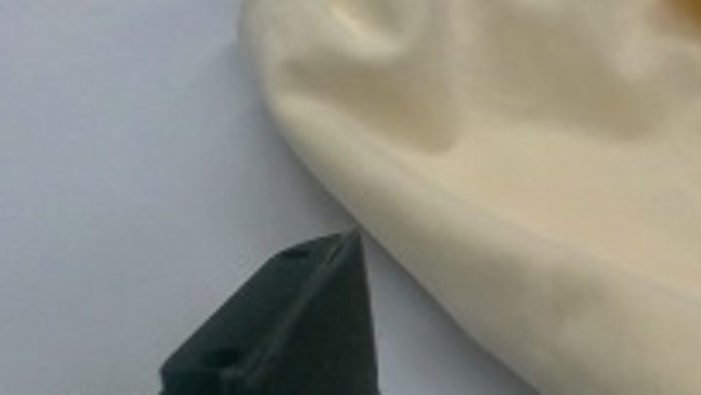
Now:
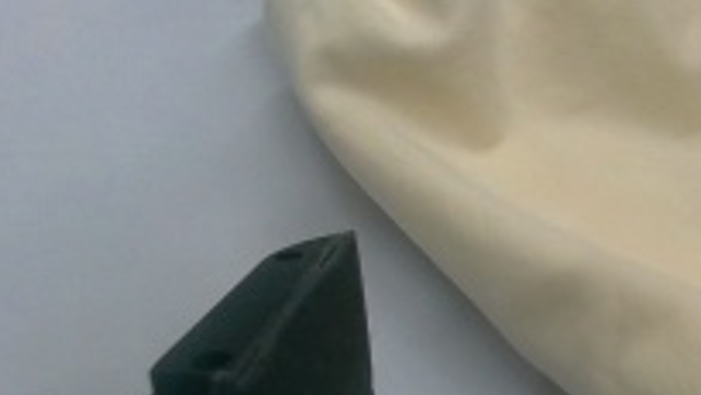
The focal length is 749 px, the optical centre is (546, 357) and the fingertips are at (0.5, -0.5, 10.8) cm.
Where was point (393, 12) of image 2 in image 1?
[352, 27]
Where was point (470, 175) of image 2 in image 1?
[427, 176]
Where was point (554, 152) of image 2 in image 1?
[505, 155]
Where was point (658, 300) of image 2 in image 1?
[608, 291]
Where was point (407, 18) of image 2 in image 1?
[365, 33]
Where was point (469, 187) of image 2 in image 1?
[427, 187]
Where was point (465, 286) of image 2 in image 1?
[426, 281]
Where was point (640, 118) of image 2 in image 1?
[586, 124]
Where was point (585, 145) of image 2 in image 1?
[535, 150]
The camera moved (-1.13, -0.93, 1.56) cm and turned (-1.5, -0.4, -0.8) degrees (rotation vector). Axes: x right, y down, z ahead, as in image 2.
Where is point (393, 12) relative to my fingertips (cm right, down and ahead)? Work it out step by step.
In image 1: (352, 27)
Lens distortion: small
Corrected for the turn = (352, 27) rotated by (1.5, 0.4, 0.8) degrees = (360, 1)
Shift in x = 360 - 393 = -33 px
Pixels from centre = 360 - 546 = -186 px
Depth = (focal length * move right - pixels from centre * move ahead) / shift = (749 * (-1.13) - (-186) * 1.56) / (-33) = (-846.37 - (-290.16)) / (-33) = -556.21 / (-33) = 16.9 cm
Right of the camera = (x - centre x) * depth / focal length = (393 - 546) * 16.9 / 749 = -3.5 cm
Down from the camera = (y - centre y) * depth / focal length = (12 - 357) * 16.9 / 749 = -7.8 cm
Offset = (right, down, depth) - fingertips = (-3.5, -7.8, 16.9) - (0.5, -0.5, 10.8) = (-4.0, -7.3, 6.1) cm
Is that point where the fingertips would close? no
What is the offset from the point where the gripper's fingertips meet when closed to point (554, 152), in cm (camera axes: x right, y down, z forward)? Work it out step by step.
In image 1: (505, 155)
Lens distortion: small
Corrected for the turn = (505, 155) rotated by (1.5, 0.4, 0.8) degrees = (513, 133)
Shift in x = 513 - 554 = -41 px
Pixels from centre = 513 - 546 = -33 px
Depth = (focal length * move right - pixels from centre * move ahead) / shift = (749 * (-1.13) - (-33) * 1.56) / (-41) = (-846.37 - (-51.48)) / (-41) = -794.89 / (-41) = 19.4 cm
Right of the camera = (x - centre x) * depth / focal length = (554 - 546) * 19.4 / 749 = 0.2 cm
Down from the camera = (y - centre y) * depth / focal length = (152 - 357) * 19.4 / 749 = -5.3 cm
Offset = (right, down, depth) - fingertips = (0.2, -5.3, 19.4) - (0.5, -0.5, 10.8) = (-0.3, -4.8, 8.6) cm
Is that point where the fingertips would close? no
